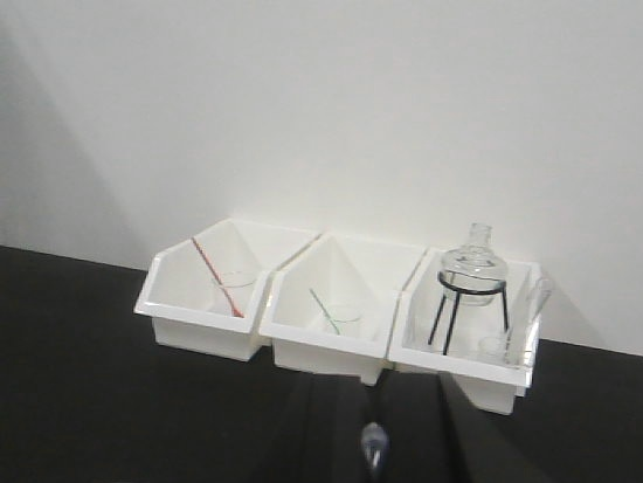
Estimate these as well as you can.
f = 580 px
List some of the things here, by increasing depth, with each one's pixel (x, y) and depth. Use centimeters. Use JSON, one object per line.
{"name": "white plastic bin", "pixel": [491, 384], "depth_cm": 61.3}
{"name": "clear glass flask", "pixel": [472, 266], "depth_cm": 64.6}
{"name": "white plastic bin", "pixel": [185, 303], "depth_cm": 74.8}
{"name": "white plastic bin", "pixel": [332, 309], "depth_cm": 82.0}

